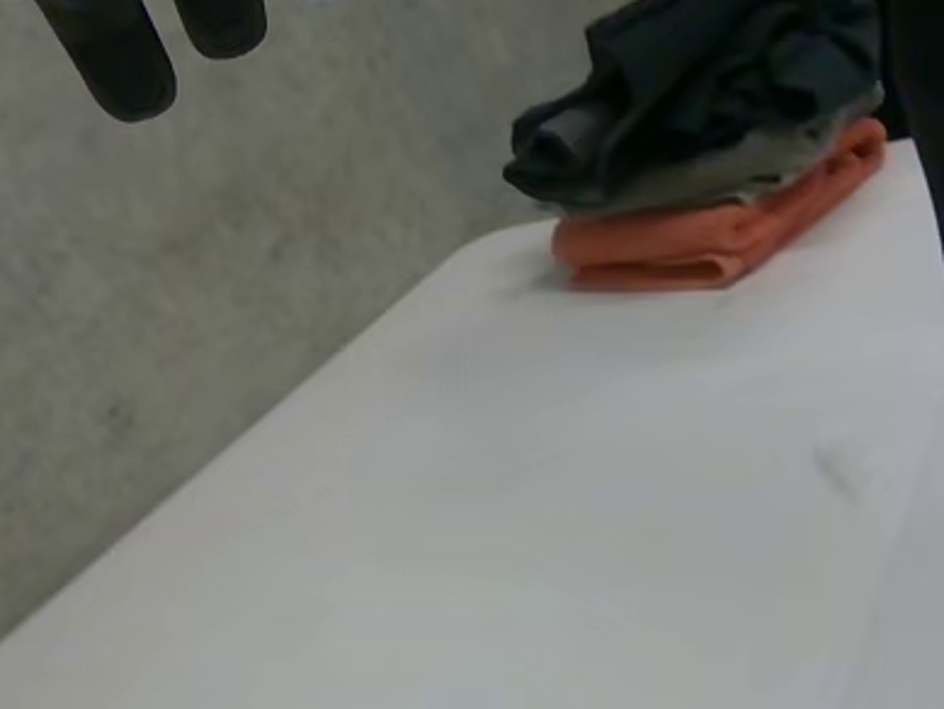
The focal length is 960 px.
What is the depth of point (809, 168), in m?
0.607
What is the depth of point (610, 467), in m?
0.495
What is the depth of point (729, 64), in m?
0.587
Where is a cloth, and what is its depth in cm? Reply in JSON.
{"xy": [700, 246], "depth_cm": 62.2}
